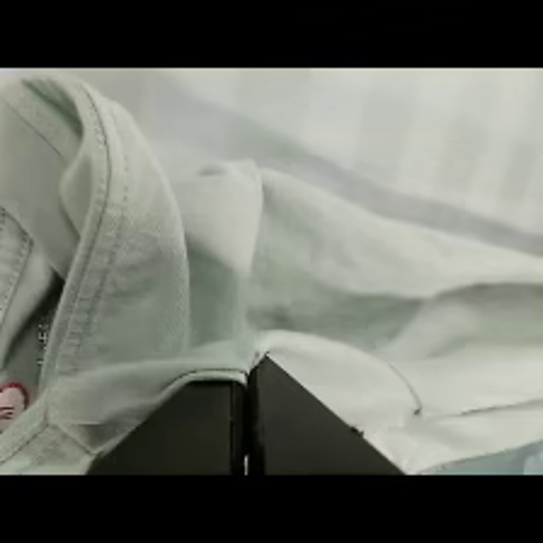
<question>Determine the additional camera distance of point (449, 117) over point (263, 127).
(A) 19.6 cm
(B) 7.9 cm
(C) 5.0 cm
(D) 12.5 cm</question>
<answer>B</answer>
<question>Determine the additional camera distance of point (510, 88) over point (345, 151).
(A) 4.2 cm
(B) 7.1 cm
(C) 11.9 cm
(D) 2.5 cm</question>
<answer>B</answer>
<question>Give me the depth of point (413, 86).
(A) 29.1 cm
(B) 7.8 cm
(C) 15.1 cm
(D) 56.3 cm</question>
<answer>A</answer>
